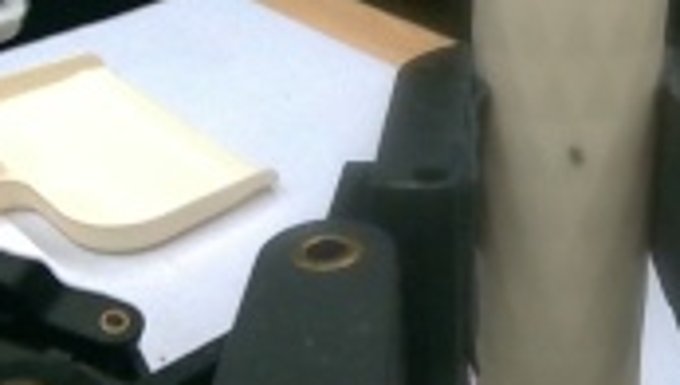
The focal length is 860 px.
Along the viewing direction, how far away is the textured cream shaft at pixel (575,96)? 8.9 centimeters
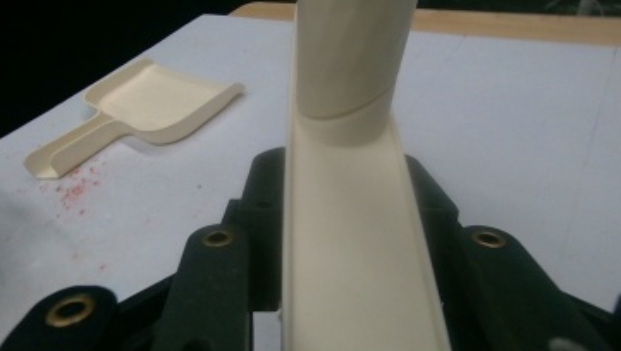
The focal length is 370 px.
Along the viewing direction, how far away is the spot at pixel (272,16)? 53.9 centimeters
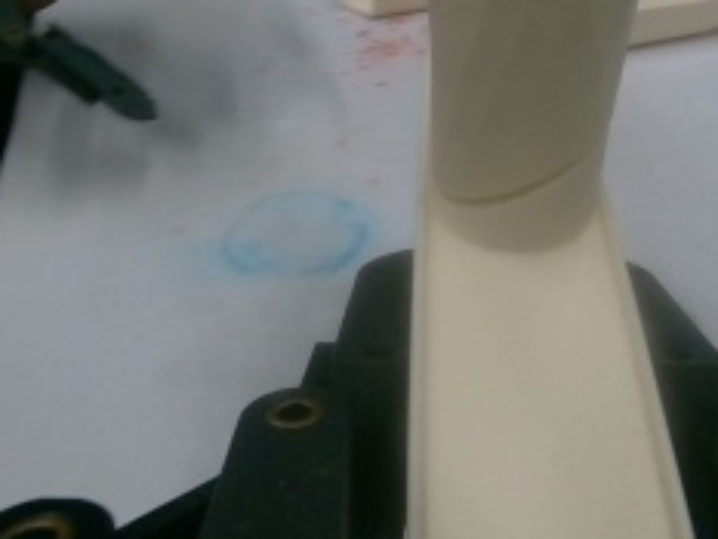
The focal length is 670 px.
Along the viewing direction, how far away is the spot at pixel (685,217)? 21.1 centimeters
